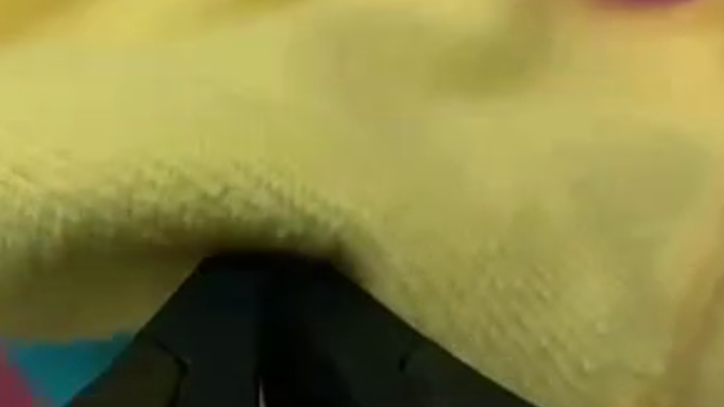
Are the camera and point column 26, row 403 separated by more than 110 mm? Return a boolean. True
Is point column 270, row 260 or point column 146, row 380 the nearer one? Point column 146, row 380.
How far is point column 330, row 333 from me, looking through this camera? 77 mm.
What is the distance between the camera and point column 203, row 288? 84 mm.
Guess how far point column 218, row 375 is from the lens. 66 mm.
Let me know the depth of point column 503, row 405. 67 mm.
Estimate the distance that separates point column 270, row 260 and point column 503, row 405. 35 mm.
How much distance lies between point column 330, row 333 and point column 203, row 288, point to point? 16 mm.
